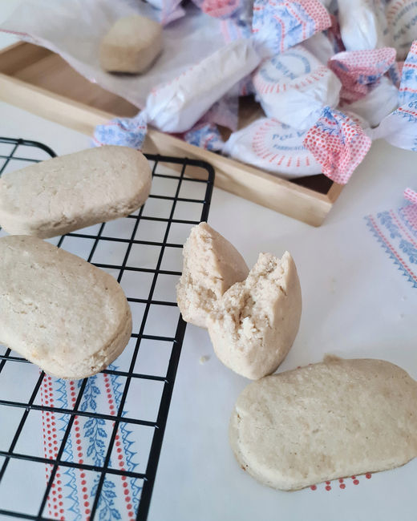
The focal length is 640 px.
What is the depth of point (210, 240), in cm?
25.6
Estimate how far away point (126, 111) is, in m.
0.35
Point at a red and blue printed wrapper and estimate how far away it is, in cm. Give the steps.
Location: (185, 98)
Endpoints: (97, 144), (256, 53)
Size in pixels = sqrt((256 - 97)^2 + (144 - 53)^2) = 183 px
Actual size ≈ 9.0 cm
Depth = focal length * actual size / size in pixels = 640 * 9.0 / 183 = 31.5 cm
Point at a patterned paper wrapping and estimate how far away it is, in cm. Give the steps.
Location: (273, 148)
Endpoints: (231, 135), (320, 165)
Size in pixels = sqrt((320 - 231)^2 + (165 - 135)^2) = 94 px
Actual size ≈ 4.5 cm
Depth = focal length * actual size / size in pixels = 640 * 4.5 / 94 = 30.6 cm
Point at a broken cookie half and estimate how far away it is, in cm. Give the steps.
Location: (258, 317)
Endpoints: (236, 372), (285, 252)
Size in pixels = sqrt((285 - 236)^2 + (372 - 252)^2) = 130 px
Actual size ≈ 4.9 cm
Depth = focal length * actual size / size in pixels = 640 * 4.9 / 130 = 24.1 cm
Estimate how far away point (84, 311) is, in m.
0.24
